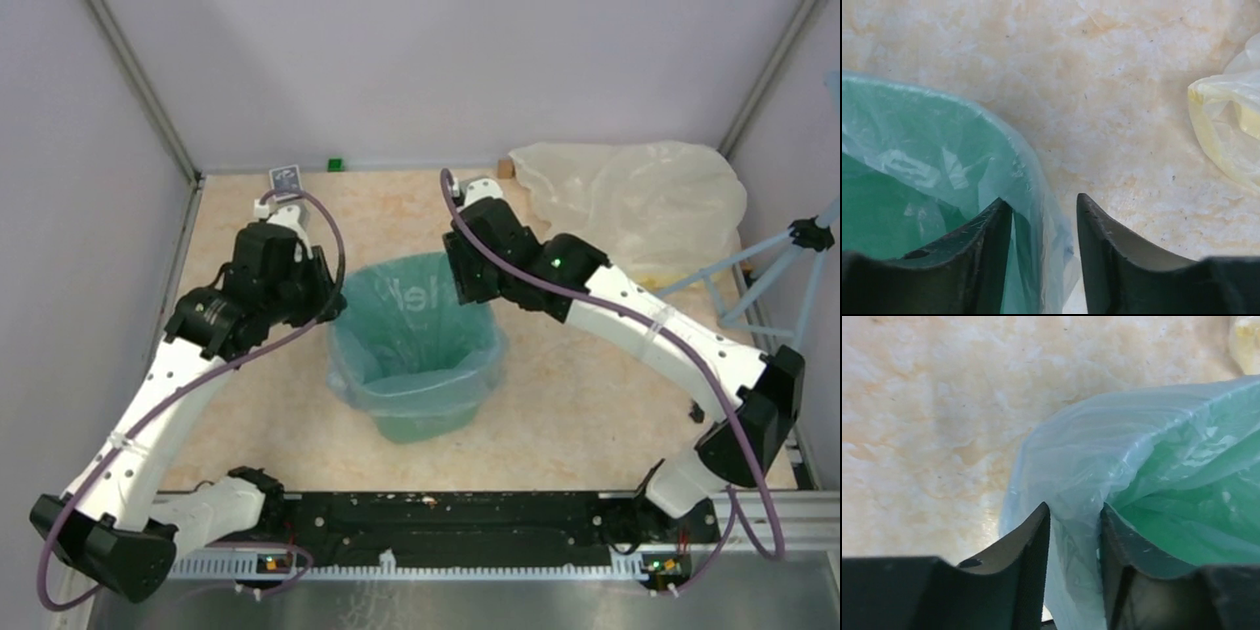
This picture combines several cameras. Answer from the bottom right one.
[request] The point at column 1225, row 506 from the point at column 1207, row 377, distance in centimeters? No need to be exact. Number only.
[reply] 29
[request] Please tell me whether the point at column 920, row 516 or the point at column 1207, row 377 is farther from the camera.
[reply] point at column 1207, row 377
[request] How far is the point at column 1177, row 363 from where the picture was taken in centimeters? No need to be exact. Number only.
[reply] 41
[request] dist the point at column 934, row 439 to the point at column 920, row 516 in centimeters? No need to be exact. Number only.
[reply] 9
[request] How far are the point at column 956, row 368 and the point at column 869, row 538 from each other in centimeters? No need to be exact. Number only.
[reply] 22
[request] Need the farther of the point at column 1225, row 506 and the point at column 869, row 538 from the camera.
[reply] point at column 869, row 538
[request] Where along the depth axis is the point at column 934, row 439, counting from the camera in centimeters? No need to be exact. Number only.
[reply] 34
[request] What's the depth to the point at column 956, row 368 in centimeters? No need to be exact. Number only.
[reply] 34
